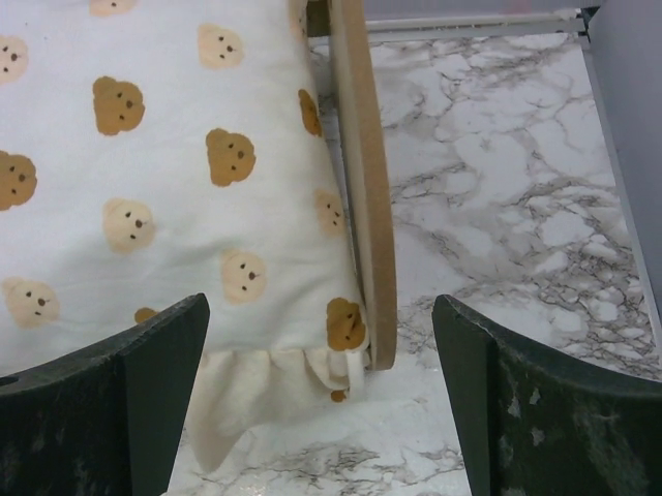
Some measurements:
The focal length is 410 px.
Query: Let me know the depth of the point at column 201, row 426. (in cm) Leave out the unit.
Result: 30.0
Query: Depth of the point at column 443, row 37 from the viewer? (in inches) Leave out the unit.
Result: 20.9
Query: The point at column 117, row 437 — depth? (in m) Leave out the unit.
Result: 0.088
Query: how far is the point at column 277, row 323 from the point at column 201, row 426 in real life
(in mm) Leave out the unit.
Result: 100
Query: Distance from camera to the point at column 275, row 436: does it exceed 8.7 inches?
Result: yes
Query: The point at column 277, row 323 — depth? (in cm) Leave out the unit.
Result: 28.6
